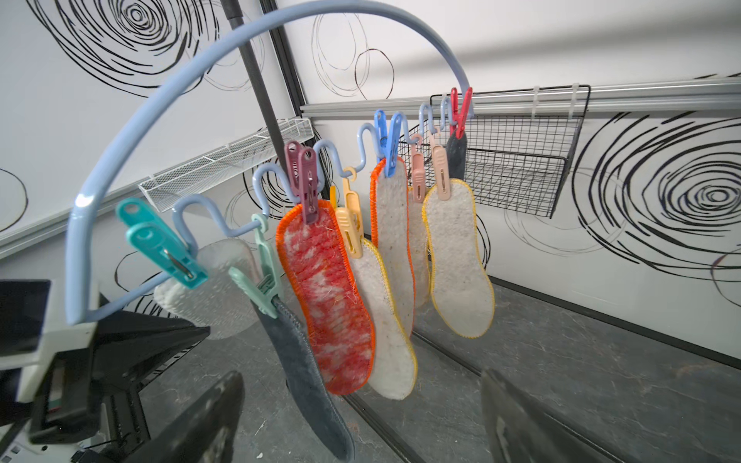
Q1. How far left/right must the TCP travel to sit in line with the red orange-edged insole at (312, 254)? Measure in millimetres.
A1. left 38

Q2. How far ahead along the tool axis is the red orange-edged insole at (312, 254) from the TCP? Measure in millimetres.
A2. 100

